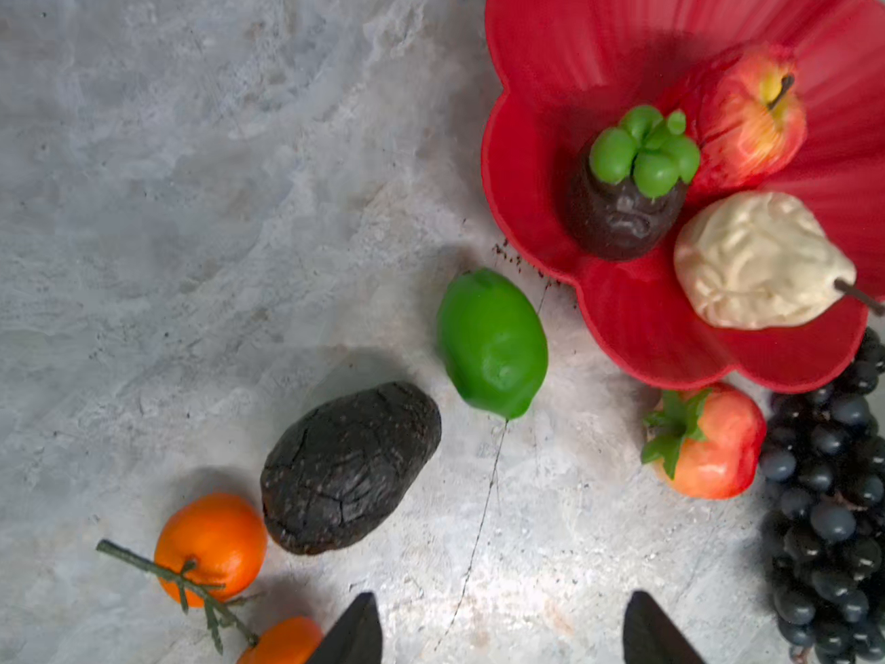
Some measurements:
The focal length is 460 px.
For the red apple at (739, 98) and the cream lumpy fruit at (757, 260), the object farther from the fingertips of the gripper is the red apple.
For the cream lumpy fruit at (757, 260) versus the red fruit bowl at (613, 8) in the camera frame, the vertical direction is down.
The cream lumpy fruit at (757, 260), as compared with the dark bumpy avocado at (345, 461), is found further to the right in the image.
The correct sideways move for the gripper to line up with the red fruit bowl at (613, 8) is to the right.
Vertical direction in the photo, the red apple to the dark bumpy avocado: down.
